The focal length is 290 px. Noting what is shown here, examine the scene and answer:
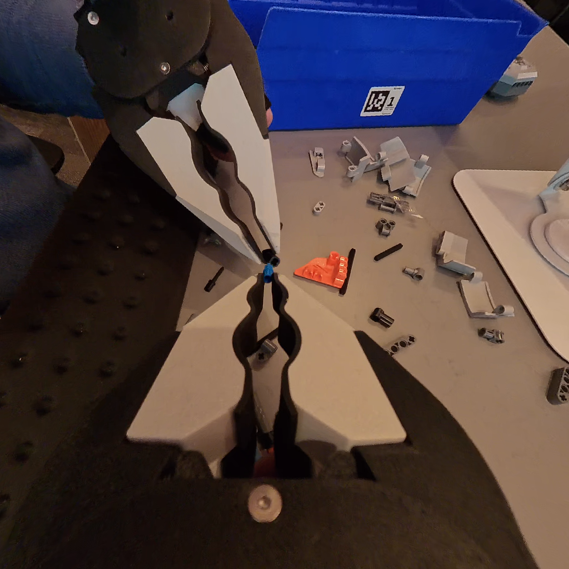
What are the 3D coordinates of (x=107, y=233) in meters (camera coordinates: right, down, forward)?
(-0.127, -0.035, 0.199)

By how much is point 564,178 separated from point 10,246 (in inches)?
19.21

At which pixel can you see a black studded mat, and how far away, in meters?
(55,295), 0.168 meters

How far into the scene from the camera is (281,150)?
0.316 m

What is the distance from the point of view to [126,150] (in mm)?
167

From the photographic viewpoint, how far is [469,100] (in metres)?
0.364

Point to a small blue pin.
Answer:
(267, 271)

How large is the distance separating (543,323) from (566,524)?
0.136m

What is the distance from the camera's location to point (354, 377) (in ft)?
0.256

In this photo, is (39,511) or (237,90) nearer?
(39,511)

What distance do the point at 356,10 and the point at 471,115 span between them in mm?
211

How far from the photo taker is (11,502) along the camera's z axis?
11.3 centimetres

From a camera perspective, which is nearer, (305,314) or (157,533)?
(157,533)

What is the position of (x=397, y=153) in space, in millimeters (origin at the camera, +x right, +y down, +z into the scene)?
(112, -132, 312)

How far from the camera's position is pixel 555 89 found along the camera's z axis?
503 millimetres

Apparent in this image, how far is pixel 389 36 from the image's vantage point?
27.5 cm

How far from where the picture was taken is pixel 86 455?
0.055m

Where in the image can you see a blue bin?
[371, 46]

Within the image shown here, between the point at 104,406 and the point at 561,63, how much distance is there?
838mm
